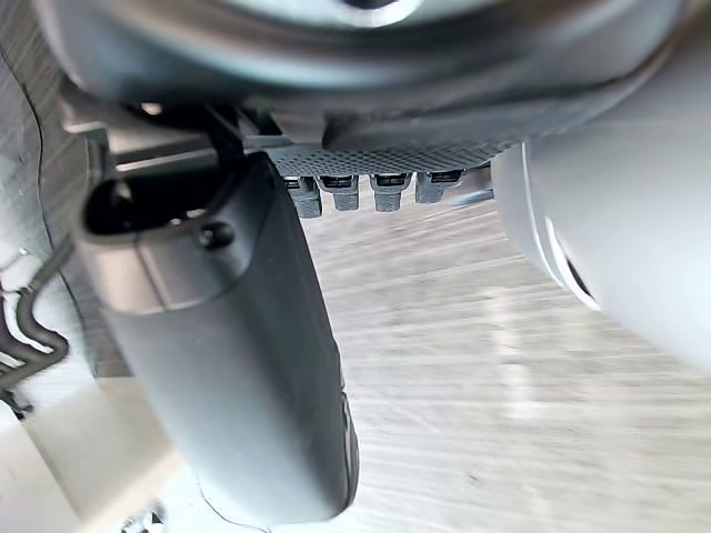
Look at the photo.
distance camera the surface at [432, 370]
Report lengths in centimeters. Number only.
79.0
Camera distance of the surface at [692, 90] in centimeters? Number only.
8.7
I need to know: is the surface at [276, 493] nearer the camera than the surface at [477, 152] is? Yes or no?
Yes.
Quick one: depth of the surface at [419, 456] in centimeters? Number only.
89.5
